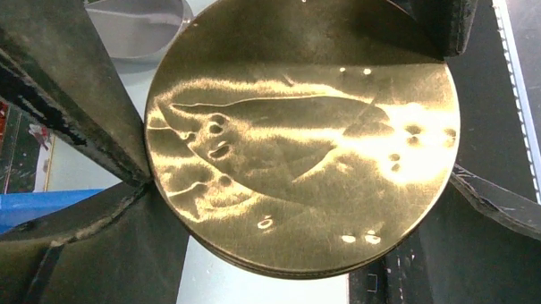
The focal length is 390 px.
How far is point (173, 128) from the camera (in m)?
0.10
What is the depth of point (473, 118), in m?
0.32
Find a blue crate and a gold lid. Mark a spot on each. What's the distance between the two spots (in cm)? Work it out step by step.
Blue crate: pixel (2, 211), depth ≈ 25.1 cm
Gold lid: pixel (301, 112), depth ≈ 9.7 cm
Offset across the image ≈ 21.4 cm
Depth offset = 25.1 - 9.7 = 15.4 cm
Straight-line distance = √(offset across the image² + depth offset²) = √(21.4² + 15.4²) = 26.4 cm
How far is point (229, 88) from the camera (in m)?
0.10
